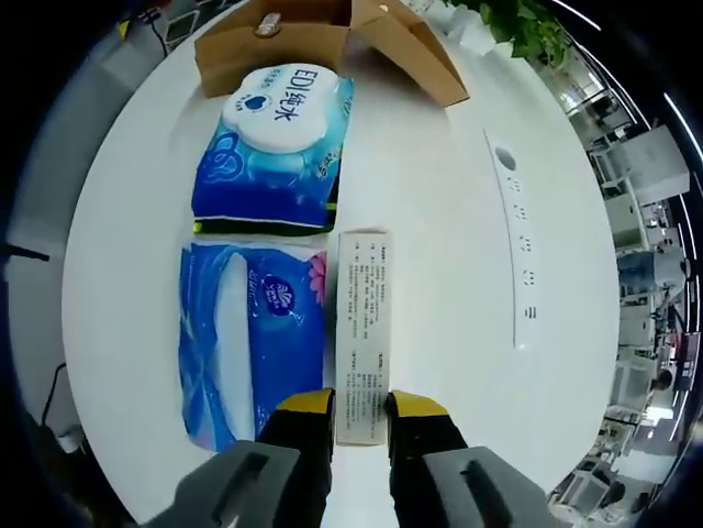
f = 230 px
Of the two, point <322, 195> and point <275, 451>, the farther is point <322, 195>.
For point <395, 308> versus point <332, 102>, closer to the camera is point <332, 102>.
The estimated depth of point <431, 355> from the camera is 19 cm.
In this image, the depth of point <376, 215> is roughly 19 cm.
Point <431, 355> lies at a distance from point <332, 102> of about 22 cm.
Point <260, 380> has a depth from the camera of 10 cm.
